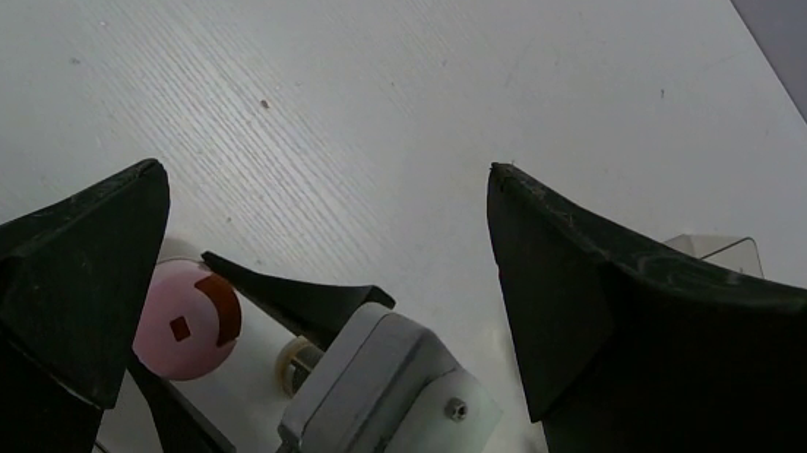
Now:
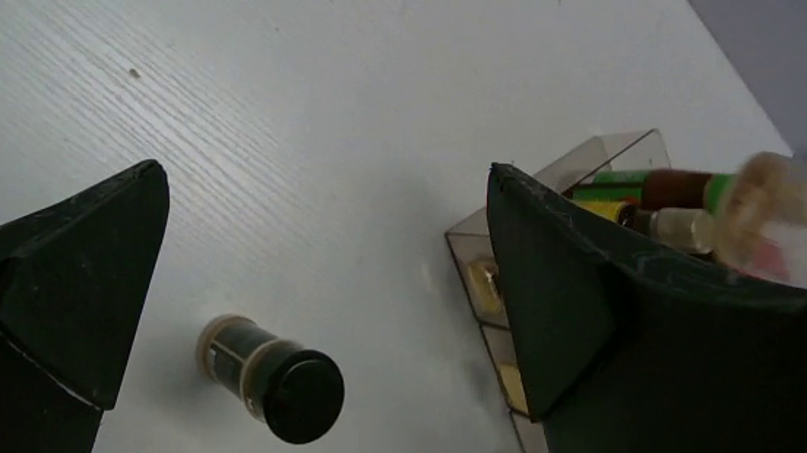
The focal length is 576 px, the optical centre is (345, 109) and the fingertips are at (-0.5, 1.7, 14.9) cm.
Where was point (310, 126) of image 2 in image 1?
[408, 177]
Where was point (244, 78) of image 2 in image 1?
[356, 123]
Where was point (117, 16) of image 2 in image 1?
[258, 52]
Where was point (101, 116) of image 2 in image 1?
[231, 136]
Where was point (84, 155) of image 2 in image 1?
[211, 168]
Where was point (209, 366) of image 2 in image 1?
[287, 381]
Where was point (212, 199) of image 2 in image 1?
[312, 228]
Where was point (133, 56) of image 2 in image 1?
[266, 89]
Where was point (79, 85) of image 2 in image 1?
[218, 107]
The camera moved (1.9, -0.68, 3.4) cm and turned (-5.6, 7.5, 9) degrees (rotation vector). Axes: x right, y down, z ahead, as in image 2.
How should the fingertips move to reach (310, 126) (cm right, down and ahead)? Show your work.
Match in image 1: (408, 177)
Lens distortion: small
Corrected for the turn = (408, 177) rotated by (5.6, -7.5, -9) degrees = (338, 116)
Shift in x = 338 − 310 = 28 px
Pixels from centre = 338 − 345 = -7 px
Depth = (focal length × move right − pixels from centre × move ahead) ÷ shift = (576 × 1.9 − (-7) × 3.4) ÷ 28 = (1094.4 − (-23.8)) ÷ 28 = 1118.2 ÷ 28 = 39.9 cm
Right of the camera = (x − centre x) × depth ÷ focal length = (310 − 345) × 39.9 ÷ 576 = -2.4 cm
Down from the camera = (y − centre y) × depth ÷ focal length = (126 − 109) × 39.9 ÷ 576 = 1.2 cm
From the fingertips = (right, down, depth) − fingertips = (-2.4, 1.2, 39.9) − (-0.5, 1.7, 14.9) = (-1.9, -0.5, 25.0) cm
If I closed now, would that point be between the fingertips? no
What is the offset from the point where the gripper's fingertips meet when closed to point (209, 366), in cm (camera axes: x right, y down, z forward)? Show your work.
Match in image 1: (287, 381)
Lens distortion: small
Corrected for the turn = (287, 381) rotated by (5.6, -7.5, -9) degrees = (252, 330)
Shift in x = 252 − 209 = 43 px
Pixels from centre = 252 − 345 = -93 px
Depth = (focal length × move right − pixels from centre × move ahead) ÷ shift = (576 × 1.9 − (-93) × 3.4) ÷ 43 = (1094.4 − (-316.2)) ÷ 43 = 1410.6 ÷ 43 = 32.8 cm
Right of the camera ≈ -7.8 cm
Down from the camera ≈ 14.8 cm
From the fingertips = (right, down, depth) − fingertips = (-7.8, 14.8, 32.8) − (-0.5, 1.7, 14.9) = (-7.3, 13.1, 17.9) cm
If I closed now, would that point be between the fingertips? no
